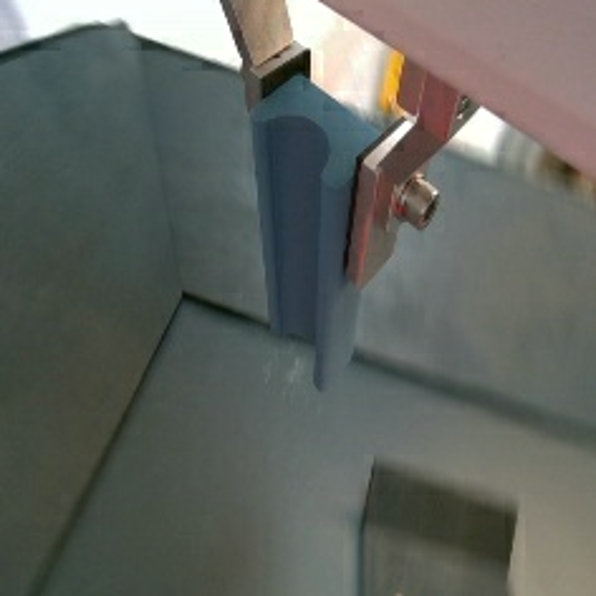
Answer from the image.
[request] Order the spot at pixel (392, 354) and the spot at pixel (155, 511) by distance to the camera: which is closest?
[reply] Should be the spot at pixel (155, 511).
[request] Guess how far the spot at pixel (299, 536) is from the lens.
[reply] Somewhere near 30.2 centimetres.
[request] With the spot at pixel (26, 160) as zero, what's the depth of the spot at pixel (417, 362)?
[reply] That's about 13.1 centimetres.
